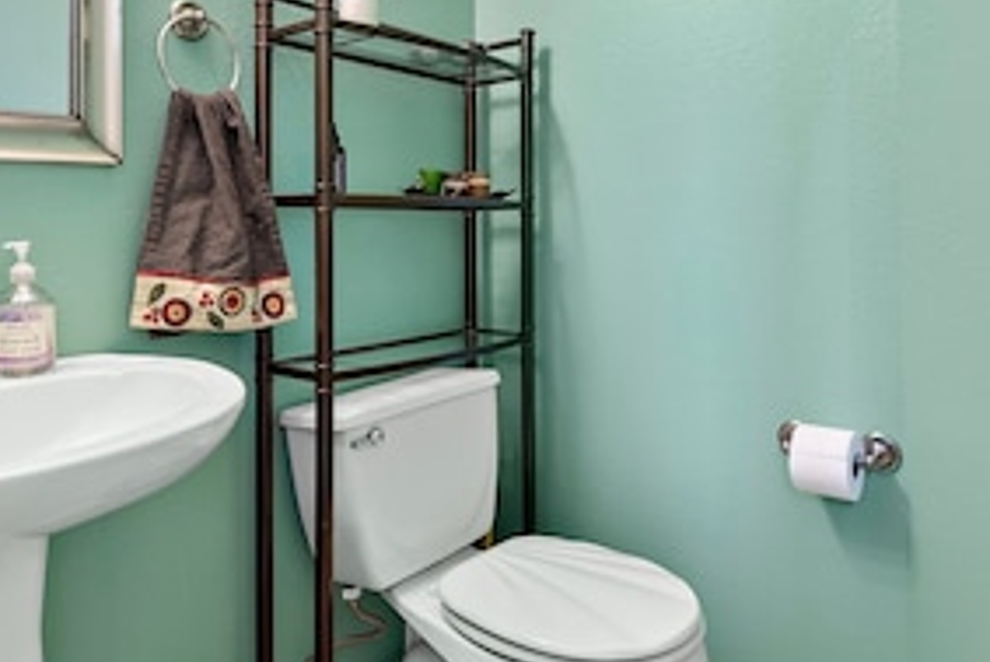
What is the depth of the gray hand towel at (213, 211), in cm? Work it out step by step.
Endpoints: (214, 92), (214, 334)
Actual size ≈ 37.2 cm
Apparent size = 334 - 92 = 242 px
Focal length ≈ 780 px
Distance = focal length × actual size / apparent size = 780 × 37.2 / 242 = 119.9 cm
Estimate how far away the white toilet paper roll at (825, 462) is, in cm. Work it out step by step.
Endpoints: (826, 426), (826, 499)
Actual size ≈ 12.4 cm
Apparent size = 499 - 426 = 73 px
Distance = focal length × actual size / apparent size = 780 × 12.4 / 73 = 132.5 cm
